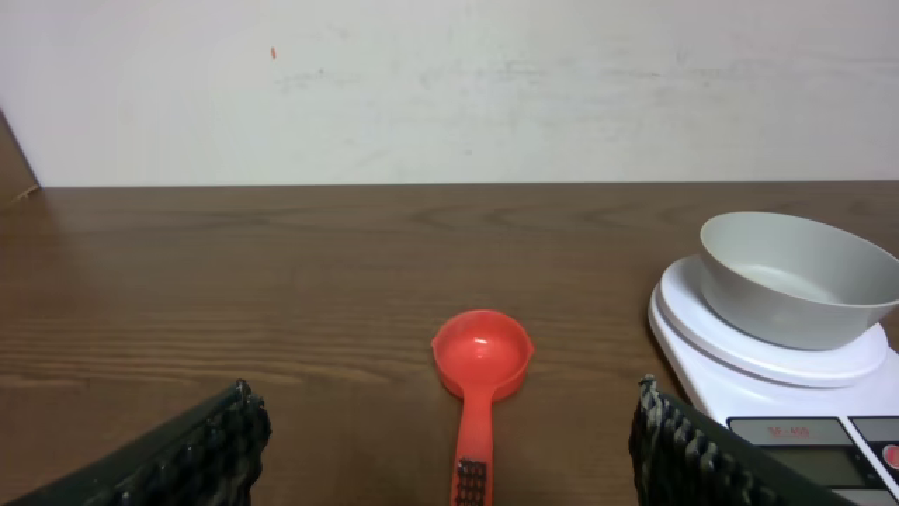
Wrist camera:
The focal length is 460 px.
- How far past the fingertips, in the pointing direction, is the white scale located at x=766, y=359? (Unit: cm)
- 15.7 centimeters
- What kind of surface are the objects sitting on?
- They are on a brown wood-grain surface.
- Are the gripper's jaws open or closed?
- Open
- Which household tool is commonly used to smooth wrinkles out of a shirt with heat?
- An iron
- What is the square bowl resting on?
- The bowl is round; it's on a scale
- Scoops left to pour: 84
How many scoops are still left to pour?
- 84 scoops
